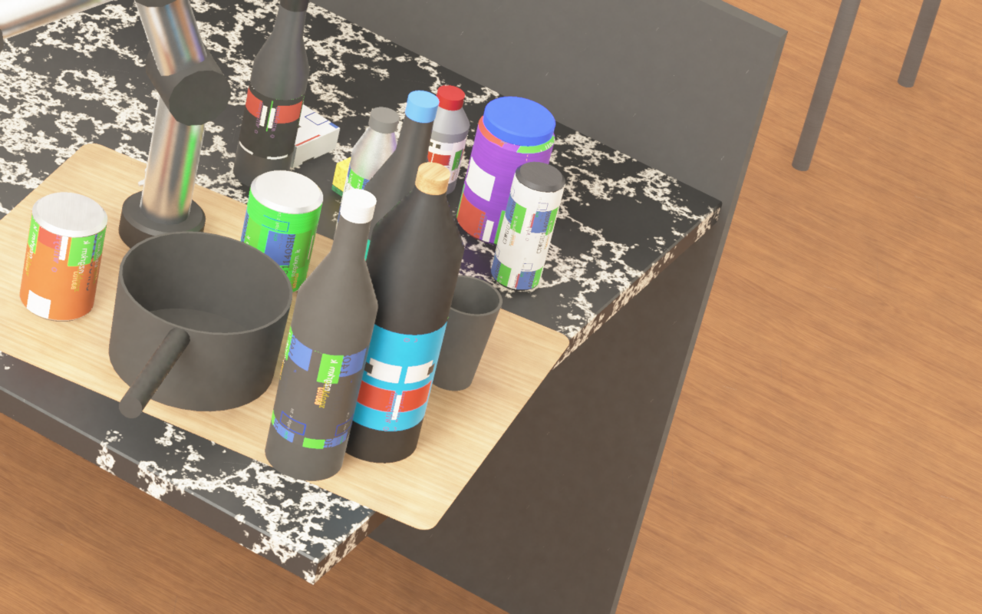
Question: How far does the camera sit from the bottle at (326, 353) (meters)?
Answer: 3.02 m

Question: how far is the spot at pixel (510, 258) from the cup at (466, 332) in real life
Report lengths in meters.
Answer: 0.21 m

Question: The cup at (466, 332) and the spot at pixel (876, 111): which is further from the camera?
Answer: the spot at pixel (876, 111)

Question: Has the spot at pixel (883, 430) got more than 7 m of space between it and the camera?
Answer: no

Question: Please determine whether the spot at pixel (951, 410) is closer to the camera than the spot at pixel (510, 258).
Answer: no

Question: Of the spot at pixel (406, 519) and the spot at pixel (561, 372), which sits deeper in the scene?
Answer: the spot at pixel (561, 372)

Question: What depth would a depth sensor at the camera report for the pot at (202, 301) (meters)?
Answer: 3.29 m

